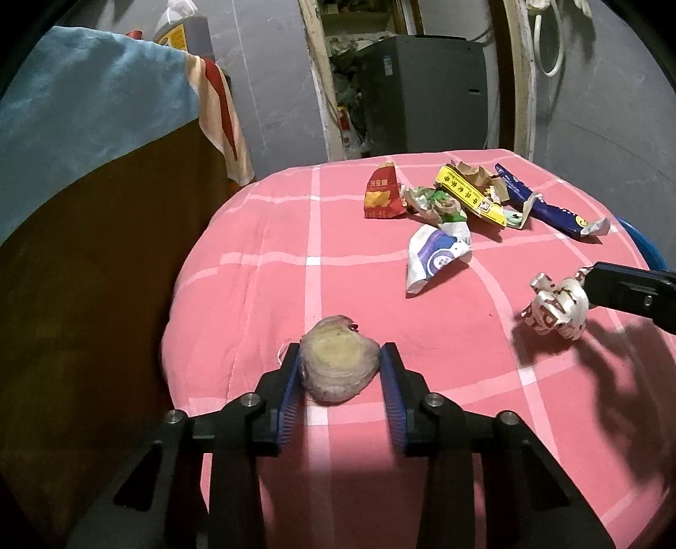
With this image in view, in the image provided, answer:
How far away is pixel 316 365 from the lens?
106 mm

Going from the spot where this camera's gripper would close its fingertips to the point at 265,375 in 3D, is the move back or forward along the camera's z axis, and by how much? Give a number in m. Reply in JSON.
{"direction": "back", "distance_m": 0.036}

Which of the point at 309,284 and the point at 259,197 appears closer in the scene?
the point at 309,284

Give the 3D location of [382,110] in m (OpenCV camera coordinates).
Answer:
(0.211, -0.865, 1.064)

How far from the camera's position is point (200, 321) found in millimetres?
143

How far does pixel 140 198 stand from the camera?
15.2cm

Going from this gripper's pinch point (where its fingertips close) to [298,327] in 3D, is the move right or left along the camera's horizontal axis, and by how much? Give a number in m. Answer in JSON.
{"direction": "left", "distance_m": 0.022}

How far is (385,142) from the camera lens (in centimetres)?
118.2

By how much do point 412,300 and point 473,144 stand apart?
50.34 inches

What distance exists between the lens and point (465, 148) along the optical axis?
1027 millimetres

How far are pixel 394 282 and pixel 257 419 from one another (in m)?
0.113

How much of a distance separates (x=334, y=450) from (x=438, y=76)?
1256mm

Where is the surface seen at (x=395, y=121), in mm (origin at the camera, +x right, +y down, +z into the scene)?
(254, -747, 998)

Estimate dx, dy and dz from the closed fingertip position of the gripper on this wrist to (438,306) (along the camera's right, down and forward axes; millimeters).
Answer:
(55, -23, 7)

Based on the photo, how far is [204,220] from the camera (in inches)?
11.99

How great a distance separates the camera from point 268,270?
16.8cm

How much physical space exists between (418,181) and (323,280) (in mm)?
201

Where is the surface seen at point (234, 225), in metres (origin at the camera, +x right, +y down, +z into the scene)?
(-0.093, -0.052, 0.212)

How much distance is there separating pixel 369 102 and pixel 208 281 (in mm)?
1416

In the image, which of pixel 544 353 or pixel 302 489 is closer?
pixel 302 489

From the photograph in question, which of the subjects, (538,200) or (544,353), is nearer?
(544,353)

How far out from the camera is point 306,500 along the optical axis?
0.078 meters

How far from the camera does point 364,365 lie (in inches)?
4.25

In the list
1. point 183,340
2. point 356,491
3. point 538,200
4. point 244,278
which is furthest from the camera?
point 538,200

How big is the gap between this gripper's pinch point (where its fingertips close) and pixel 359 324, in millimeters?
18

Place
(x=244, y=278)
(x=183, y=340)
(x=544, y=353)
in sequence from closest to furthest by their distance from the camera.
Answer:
(x=544, y=353), (x=183, y=340), (x=244, y=278)

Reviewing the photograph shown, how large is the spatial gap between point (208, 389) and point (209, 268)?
102 millimetres
